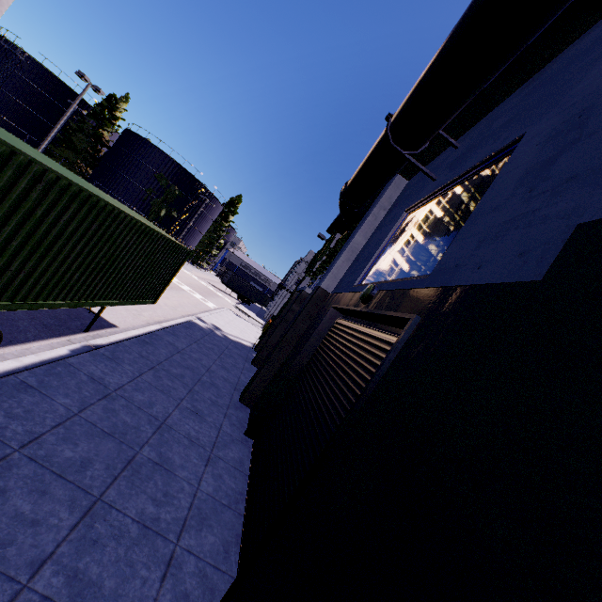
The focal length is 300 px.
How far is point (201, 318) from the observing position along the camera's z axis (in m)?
19.1

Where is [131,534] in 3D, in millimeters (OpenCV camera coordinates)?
(-2234, 3076, 3961)

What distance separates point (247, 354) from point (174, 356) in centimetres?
786

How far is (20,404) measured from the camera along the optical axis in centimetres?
470

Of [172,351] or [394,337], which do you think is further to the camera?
[172,351]

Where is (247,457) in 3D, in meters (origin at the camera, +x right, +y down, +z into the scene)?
(-1.33, 3.91, 7.52)

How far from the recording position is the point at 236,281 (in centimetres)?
5162

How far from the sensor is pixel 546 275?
1666mm

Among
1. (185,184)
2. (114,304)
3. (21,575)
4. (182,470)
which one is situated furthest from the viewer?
(185,184)

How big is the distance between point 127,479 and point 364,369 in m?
4.11

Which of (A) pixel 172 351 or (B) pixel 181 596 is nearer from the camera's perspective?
(B) pixel 181 596

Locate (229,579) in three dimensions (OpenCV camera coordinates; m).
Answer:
(-1.01, 3.95, 4.26)

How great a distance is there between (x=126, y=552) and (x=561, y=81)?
879 centimetres

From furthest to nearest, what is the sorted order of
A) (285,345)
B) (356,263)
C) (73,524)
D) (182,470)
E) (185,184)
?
(185,184) > (285,345) > (356,263) > (182,470) > (73,524)

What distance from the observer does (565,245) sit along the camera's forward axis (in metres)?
1.68

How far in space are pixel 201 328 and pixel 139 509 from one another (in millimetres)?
12773

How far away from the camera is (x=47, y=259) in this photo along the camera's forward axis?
5039 mm

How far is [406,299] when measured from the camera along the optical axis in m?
4.48

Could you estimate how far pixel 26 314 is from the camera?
24.9ft

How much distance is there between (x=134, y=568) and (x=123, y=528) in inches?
21.3

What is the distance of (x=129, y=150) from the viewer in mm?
43812

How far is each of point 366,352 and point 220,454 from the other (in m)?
4.27

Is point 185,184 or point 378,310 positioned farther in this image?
point 185,184
